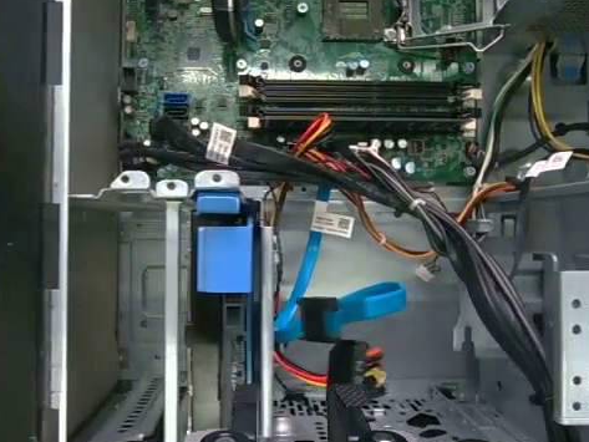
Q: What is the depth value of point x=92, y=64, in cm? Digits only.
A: 26.1
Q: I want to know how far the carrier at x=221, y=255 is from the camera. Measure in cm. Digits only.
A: 19.3
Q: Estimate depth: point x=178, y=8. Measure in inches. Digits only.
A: 13.0
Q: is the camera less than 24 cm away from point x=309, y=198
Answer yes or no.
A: No.
